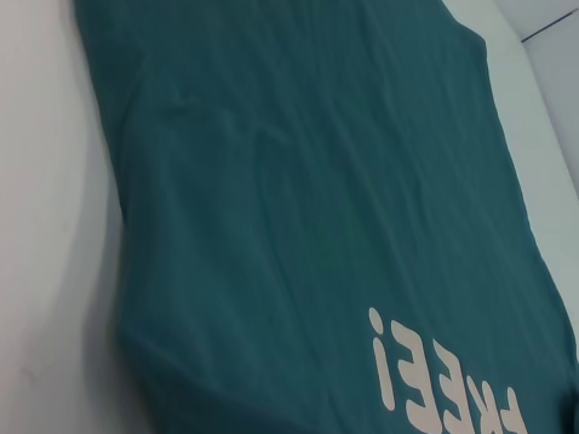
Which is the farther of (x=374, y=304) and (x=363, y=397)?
(x=374, y=304)

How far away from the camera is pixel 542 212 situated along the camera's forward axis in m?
0.765

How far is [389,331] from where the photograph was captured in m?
0.348

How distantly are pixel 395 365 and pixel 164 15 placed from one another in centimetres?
18.3

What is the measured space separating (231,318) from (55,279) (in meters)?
0.062

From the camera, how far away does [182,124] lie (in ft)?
0.857

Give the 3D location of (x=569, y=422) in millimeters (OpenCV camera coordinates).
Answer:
(199, 146, 518)

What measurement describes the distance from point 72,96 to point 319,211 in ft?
0.440

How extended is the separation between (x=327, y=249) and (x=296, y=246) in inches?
1.11

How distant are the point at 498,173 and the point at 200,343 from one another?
48.8cm

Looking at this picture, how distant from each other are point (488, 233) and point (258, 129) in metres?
0.297

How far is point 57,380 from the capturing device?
0.617 feet

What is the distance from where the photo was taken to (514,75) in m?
0.971

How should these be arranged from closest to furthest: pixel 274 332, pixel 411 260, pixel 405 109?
pixel 274 332 → pixel 411 260 → pixel 405 109

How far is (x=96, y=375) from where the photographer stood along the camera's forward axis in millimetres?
199

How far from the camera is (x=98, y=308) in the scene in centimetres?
20.9

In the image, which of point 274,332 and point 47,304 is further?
point 274,332

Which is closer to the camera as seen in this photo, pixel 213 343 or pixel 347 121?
pixel 213 343

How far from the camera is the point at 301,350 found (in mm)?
274

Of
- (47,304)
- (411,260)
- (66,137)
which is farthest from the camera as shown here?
(411,260)

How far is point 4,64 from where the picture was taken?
8.68 inches

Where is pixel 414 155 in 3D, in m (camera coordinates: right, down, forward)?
(0.083, -0.041, 0.488)

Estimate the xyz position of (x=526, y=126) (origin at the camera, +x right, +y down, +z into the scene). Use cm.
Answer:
(28.8, -11.0, 89.4)
